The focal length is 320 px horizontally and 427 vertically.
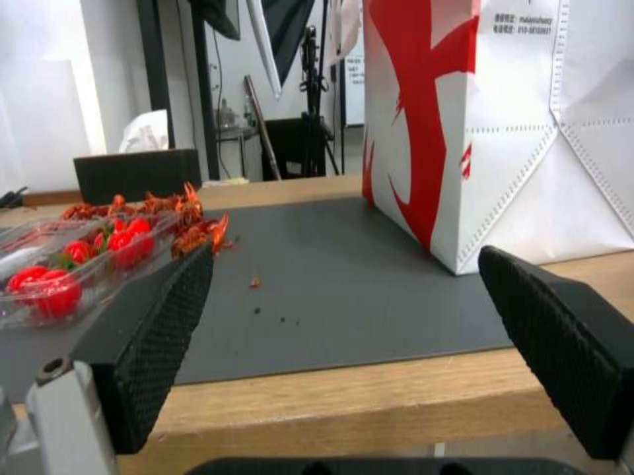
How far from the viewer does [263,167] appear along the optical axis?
2754mm

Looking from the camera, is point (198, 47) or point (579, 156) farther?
point (198, 47)

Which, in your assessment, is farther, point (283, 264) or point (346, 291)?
point (283, 264)

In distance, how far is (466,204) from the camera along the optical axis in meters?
0.273

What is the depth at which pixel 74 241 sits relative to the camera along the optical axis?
35.1 centimetres

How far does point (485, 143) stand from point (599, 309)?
0.208 metres

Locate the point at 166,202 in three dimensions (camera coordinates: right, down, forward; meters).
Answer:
(-0.236, -0.040, 0.498)

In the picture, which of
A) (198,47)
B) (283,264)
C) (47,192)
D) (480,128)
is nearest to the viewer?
(480,128)

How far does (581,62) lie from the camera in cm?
26.7

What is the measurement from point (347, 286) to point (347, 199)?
30.4 centimetres

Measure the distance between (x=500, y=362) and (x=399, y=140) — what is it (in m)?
0.233

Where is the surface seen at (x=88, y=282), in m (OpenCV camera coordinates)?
(-0.205, 0.031, 0.285)

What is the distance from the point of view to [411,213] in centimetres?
36.2

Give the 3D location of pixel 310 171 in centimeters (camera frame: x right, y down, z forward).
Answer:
(-5.6, -36.3, 236.8)

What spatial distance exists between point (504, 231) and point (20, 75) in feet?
3.126

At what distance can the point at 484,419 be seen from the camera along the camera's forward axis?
6.54 inches

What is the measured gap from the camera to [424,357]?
7.74 inches

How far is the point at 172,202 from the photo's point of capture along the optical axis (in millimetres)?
503

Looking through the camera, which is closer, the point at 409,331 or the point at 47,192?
the point at 409,331

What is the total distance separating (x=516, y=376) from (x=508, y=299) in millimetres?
94

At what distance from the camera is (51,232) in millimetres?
422

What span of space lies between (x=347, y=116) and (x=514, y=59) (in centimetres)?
239.1

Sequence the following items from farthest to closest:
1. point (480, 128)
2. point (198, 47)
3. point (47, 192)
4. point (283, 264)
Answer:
point (198, 47)
point (47, 192)
point (283, 264)
point (480, 128)
